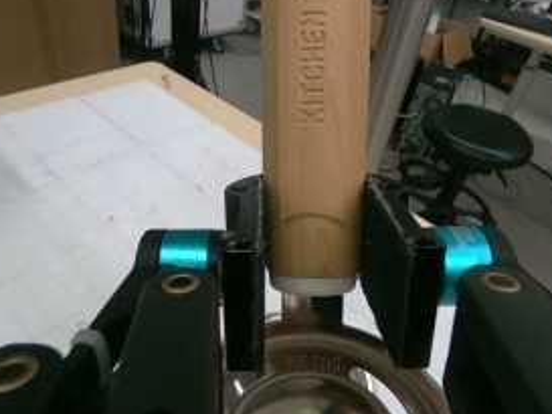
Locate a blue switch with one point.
not in the image
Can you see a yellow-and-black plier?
no
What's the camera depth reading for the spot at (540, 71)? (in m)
1.9 m
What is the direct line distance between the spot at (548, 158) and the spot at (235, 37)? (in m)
2.0 m
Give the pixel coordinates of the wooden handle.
(318, 106)
